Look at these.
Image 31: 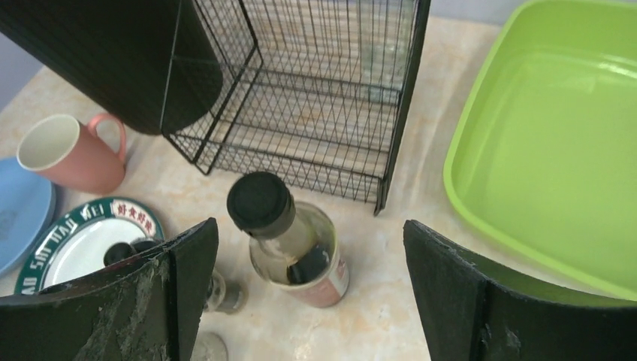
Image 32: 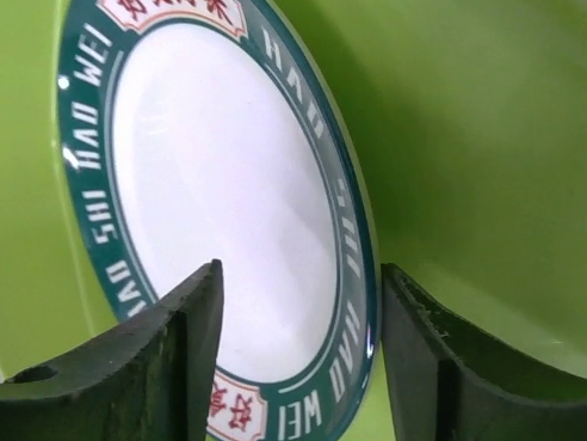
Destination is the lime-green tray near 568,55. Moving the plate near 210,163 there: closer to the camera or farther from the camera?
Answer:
closer
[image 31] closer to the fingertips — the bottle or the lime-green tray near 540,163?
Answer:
bottle
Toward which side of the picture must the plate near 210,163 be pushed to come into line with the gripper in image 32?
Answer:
right
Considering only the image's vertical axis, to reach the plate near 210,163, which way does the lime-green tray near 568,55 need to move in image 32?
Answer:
down
